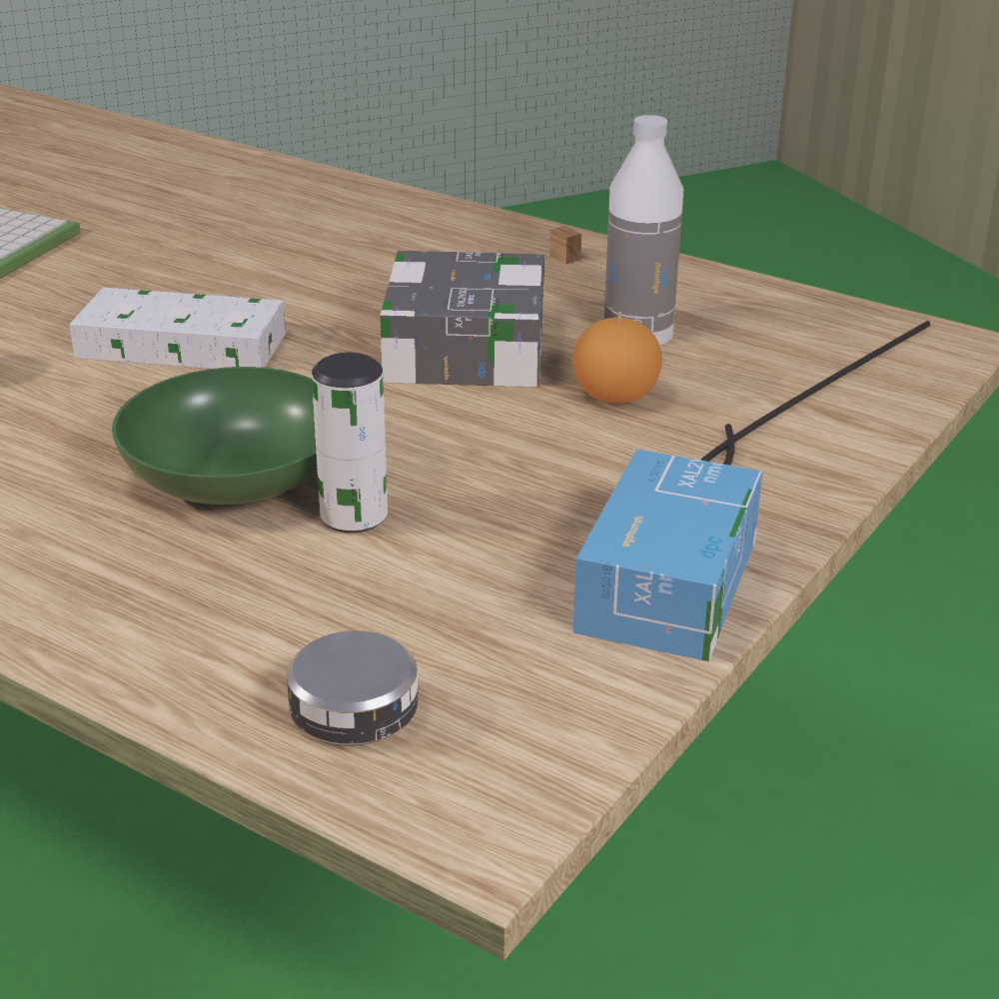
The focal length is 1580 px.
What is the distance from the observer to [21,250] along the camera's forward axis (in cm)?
166.7

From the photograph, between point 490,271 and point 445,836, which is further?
point 490,271

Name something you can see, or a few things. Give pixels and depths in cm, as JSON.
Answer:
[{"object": "box", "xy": [667, 554], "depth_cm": 108.7}, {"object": "bowl", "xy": [221, 434], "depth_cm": 134.2}]

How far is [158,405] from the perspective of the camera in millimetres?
1324

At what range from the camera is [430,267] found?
1.499 metres

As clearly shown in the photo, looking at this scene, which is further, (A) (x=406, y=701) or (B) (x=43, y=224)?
(B) (x=43, y=224)

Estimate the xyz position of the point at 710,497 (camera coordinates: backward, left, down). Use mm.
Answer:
(-1153, -155, -2)

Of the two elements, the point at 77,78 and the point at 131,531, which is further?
the point at 77,78

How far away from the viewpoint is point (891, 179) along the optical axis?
4.125m

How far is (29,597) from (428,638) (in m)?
0.296

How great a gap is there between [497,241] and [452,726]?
0.829 metres

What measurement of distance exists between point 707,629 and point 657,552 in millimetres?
63

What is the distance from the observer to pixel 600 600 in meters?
1.094

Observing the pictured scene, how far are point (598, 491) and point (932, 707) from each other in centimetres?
133.2

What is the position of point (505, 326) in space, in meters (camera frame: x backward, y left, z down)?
(-1.408, -0.006, -0.155)

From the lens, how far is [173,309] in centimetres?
149.1

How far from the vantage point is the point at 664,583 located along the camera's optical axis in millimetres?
1069

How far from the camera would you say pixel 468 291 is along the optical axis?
57.17 inches
